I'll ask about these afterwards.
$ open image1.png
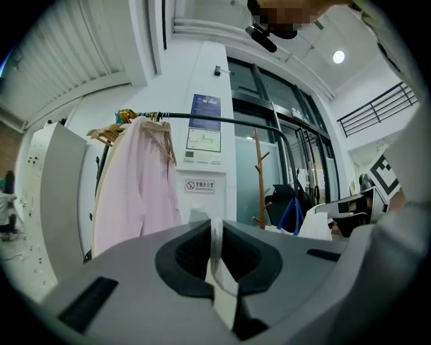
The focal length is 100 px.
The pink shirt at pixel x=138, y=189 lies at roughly 20.9cm from the camera.
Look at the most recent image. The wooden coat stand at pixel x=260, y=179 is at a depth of 78.3cm.
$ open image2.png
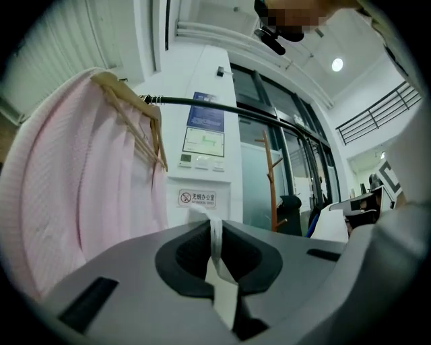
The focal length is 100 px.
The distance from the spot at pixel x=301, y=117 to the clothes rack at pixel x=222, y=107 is 361.1cm.
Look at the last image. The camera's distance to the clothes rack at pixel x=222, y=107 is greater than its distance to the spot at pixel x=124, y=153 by 20.6cm.
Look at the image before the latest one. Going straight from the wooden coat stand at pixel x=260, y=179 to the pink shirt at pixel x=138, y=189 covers 80.0cm.
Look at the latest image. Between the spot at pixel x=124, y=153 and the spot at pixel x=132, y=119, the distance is 7.3cm.
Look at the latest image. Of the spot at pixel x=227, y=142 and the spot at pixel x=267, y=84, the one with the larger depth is the spot at pixel x=267, y=84.
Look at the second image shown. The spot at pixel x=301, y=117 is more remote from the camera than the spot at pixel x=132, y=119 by 220.3cm.
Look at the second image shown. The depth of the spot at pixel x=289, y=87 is 238.1cm.
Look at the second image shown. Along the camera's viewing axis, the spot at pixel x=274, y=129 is 157.5cm out.
